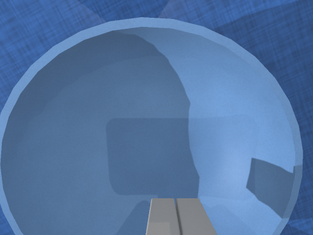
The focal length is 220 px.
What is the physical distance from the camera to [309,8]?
4.46 inches

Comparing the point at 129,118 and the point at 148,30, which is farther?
the point at 129,118

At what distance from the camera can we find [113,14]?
11.3 cm

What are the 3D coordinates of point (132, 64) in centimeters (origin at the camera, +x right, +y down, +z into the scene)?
(-1.1, -2.5, 10.4)

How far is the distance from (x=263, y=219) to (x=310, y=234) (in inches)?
2.81

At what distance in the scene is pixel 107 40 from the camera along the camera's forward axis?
3.35 inches

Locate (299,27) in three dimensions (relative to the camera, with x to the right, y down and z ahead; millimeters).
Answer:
(73, -46, 115)

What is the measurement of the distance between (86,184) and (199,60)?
0.088 metres

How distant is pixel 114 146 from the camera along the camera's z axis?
0.124 m

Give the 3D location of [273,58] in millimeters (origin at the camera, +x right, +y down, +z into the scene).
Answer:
(62, -31, 119)

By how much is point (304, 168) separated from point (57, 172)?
0.459 feet

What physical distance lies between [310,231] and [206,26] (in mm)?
143

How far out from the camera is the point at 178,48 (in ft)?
0.308

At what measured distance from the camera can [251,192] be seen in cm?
11.1

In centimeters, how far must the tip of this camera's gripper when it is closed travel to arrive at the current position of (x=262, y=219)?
4.3

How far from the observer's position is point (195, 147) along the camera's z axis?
4.93 inches

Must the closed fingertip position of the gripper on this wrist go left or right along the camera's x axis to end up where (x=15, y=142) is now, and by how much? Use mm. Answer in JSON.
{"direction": "left", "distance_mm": 65}

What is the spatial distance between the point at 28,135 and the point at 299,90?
0.453ft

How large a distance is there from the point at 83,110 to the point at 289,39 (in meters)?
0.112

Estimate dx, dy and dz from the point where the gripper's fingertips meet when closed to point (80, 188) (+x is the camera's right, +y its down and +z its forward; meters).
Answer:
(-0.049, -0.001, 0.030)

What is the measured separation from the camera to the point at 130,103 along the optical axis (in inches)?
4.68

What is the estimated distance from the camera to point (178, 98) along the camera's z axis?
118 mm
